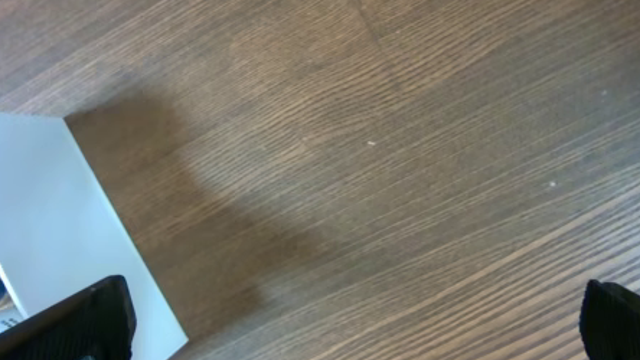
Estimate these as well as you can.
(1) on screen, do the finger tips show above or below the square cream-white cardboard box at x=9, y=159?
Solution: In the picture, the finger tips are below the square cream-white cardboard box at x=9, y=159.
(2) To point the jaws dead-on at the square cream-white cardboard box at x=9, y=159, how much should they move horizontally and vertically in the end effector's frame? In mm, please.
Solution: Move 213 mm to the left and 58 mm down.
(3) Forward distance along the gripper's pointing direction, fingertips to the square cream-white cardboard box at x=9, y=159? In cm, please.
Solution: The square cream-white cardboard box at x=9, y=159: 16.7 cm.
